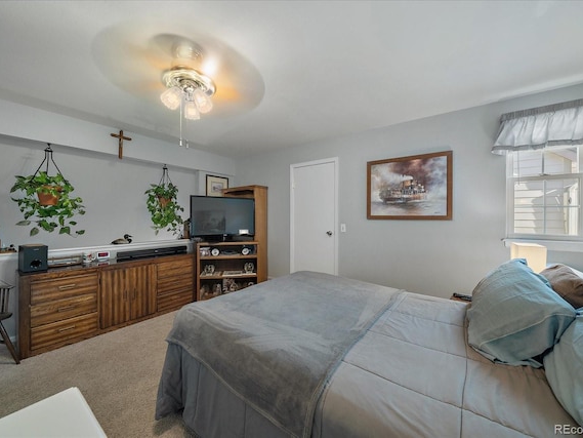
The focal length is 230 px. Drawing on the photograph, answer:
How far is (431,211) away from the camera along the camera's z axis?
8.25ft

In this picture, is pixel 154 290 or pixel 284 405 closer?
pixel 284 405

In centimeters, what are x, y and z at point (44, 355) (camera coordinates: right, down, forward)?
(-220, 122, 210)

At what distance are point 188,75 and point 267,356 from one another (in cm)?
183

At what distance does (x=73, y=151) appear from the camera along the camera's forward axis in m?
2.80

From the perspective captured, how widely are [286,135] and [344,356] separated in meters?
2.78

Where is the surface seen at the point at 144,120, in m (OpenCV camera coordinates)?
(-1.65, -1.11, 2.65)

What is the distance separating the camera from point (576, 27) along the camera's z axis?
52.8 inches

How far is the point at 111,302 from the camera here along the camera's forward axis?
2552mm

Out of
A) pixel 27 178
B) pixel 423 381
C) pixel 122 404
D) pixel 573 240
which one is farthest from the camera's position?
pixel 27 178

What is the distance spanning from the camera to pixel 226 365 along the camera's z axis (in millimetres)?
1134

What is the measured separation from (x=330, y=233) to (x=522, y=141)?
212cm

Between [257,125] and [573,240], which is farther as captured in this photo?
[257,125]

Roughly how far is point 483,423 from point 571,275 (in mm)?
956

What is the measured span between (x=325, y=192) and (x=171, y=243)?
7.77ft

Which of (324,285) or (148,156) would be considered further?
(148,156)

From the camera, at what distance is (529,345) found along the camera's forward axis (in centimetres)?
93

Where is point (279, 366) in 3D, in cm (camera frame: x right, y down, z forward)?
(-5, 62, 99)

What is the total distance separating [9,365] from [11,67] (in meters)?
2.35

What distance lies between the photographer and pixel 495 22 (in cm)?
131

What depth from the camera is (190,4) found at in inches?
47.7

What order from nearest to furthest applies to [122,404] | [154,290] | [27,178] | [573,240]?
1. [122,404]
2. [573,240]
3. [27,178]
4. [154,290]

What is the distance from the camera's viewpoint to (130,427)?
1.41 metres
